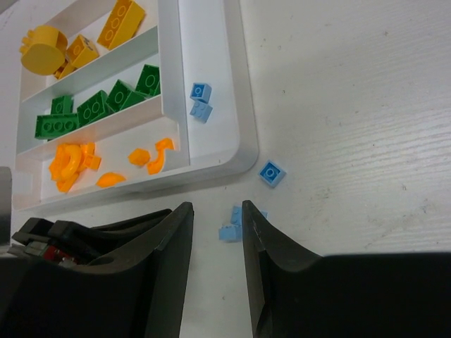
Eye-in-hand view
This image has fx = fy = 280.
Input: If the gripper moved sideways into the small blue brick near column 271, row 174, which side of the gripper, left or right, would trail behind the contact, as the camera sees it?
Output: left
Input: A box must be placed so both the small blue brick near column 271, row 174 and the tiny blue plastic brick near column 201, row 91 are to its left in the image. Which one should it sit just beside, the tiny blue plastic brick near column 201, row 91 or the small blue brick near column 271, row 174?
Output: the small blue brick
